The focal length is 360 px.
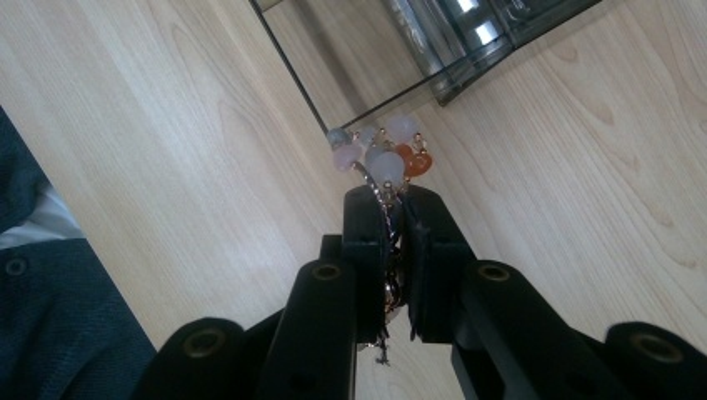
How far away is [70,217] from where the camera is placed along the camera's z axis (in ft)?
0.93

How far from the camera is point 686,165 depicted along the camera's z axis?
25.1 cm

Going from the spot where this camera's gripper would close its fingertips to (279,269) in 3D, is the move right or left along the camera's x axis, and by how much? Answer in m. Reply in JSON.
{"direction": "left", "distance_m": 0.059}

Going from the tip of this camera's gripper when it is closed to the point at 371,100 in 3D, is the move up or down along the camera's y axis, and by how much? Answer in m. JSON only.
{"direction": "up", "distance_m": 0.073}

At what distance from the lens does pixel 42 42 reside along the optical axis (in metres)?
0.24

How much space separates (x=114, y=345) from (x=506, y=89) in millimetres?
354

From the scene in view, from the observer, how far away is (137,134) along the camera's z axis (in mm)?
240

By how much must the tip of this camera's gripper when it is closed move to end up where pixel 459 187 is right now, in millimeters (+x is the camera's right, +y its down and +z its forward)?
(64, -15, 136)

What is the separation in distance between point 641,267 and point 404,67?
0.712 feet

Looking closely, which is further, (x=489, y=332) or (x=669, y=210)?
(x=669, y=210)

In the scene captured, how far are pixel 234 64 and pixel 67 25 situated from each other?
0.11m

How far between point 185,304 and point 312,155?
0.436 feet

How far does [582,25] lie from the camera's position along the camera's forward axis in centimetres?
24.5

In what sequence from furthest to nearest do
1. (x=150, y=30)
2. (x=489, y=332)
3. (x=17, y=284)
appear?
1. (x=17, y=284)
2. (x=150, y=30)
3. (x=489, y=332)

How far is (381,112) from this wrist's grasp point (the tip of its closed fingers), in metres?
0.15

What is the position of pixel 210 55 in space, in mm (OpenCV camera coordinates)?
(-94, -96, 239)

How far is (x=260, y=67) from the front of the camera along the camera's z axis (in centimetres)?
24.1

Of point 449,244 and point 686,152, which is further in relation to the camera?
point 686,152

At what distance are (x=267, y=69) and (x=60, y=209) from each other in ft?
0.66

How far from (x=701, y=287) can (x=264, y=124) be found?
0.33m

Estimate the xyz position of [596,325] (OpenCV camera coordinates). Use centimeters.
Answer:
(17.2, 8.9, 25.4)

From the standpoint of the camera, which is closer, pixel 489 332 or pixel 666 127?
pixel 489 332

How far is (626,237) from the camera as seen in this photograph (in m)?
0.25

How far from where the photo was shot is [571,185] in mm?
250

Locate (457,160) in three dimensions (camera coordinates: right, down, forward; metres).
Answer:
(0.071, -0.026, 0.247)

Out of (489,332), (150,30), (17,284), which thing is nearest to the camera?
(489,332)

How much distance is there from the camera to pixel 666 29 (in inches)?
9.69
